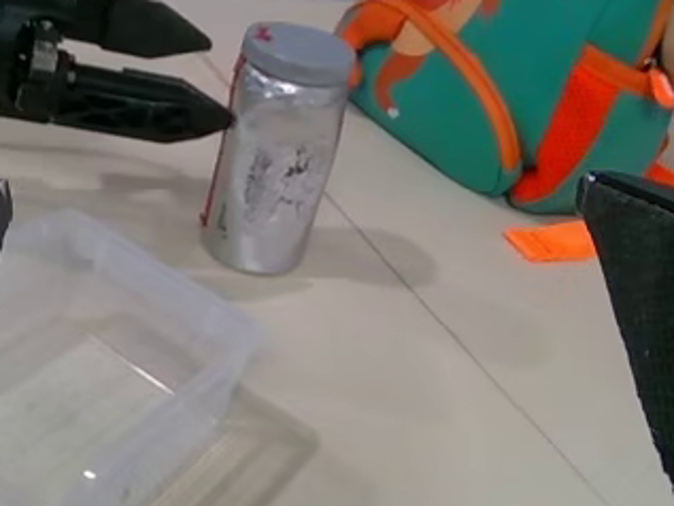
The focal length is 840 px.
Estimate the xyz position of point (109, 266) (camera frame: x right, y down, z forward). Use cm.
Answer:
(-9.9, 0.6, 35.8)

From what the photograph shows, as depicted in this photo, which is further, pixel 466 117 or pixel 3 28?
pixel 466 117

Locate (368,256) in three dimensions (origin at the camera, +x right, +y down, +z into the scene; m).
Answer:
(0.016, 0.001, 0.450)

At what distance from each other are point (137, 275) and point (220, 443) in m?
0.081

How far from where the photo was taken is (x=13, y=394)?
303 mm

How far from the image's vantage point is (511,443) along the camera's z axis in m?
0.363

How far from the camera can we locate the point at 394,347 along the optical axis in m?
0.394

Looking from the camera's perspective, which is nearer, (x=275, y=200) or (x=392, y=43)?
(x=275, y=200)

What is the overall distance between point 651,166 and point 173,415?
0.388 meters

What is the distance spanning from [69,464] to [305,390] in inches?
4.07

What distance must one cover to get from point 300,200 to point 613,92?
0.200m

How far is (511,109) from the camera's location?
0.510 m

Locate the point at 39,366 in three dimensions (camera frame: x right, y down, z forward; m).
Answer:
(-0.114, 0.044, 0.316)

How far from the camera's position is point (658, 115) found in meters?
0.492

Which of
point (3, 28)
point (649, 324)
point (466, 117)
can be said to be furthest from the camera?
point (466, 117)

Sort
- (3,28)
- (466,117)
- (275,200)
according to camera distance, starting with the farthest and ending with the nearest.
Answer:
(466,117)
(275,200)
(3,28)

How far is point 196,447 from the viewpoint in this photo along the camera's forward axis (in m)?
0.311

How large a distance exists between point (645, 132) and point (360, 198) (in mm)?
167

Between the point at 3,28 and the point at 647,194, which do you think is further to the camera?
the point at 3,28

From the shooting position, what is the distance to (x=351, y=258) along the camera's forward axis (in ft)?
1.457

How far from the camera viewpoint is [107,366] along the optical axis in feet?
1.073

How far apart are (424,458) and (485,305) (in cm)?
12.1

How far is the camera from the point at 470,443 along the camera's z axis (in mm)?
357
